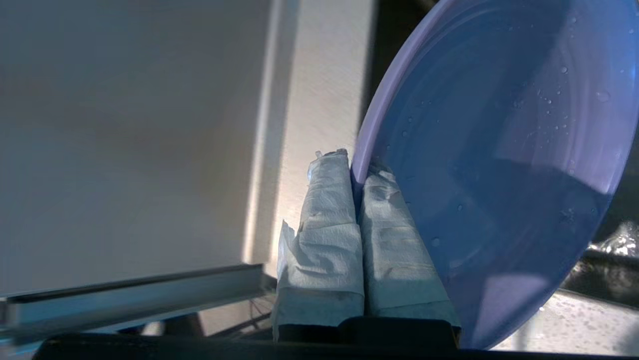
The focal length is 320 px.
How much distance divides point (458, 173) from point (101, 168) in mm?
409

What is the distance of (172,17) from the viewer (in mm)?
435

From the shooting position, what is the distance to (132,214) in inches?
16.75

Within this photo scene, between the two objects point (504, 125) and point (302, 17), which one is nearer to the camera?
point (504, 125)

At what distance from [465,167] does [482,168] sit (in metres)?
0.013

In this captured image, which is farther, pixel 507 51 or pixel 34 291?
pixel 34 291

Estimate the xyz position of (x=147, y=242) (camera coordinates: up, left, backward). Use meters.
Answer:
(-0.083, 0.240, -0.443)

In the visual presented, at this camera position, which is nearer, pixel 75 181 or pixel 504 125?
pixel 504 125

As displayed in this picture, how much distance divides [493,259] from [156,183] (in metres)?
0.417

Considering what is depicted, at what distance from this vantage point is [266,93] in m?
0.547

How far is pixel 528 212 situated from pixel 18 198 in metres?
0.476

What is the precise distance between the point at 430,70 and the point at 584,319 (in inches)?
11.06

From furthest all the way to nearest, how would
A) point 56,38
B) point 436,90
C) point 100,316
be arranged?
point 100,316 > point 56,38 > point 436,90

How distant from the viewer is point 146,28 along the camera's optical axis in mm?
413

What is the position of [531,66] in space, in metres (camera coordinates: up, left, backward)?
(0.060, -0.110, -0.166)

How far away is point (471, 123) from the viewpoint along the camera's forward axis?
16.7 cm

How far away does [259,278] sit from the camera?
0.649 m

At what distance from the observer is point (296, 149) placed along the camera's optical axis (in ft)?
1.717

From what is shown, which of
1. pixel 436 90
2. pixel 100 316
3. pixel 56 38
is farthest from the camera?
pixel 100 316

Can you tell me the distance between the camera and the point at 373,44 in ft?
1.503

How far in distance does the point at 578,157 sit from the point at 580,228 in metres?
0.045

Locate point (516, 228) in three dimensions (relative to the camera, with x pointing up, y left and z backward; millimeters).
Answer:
(-29, -123, -201)

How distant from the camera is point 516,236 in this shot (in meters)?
0.201
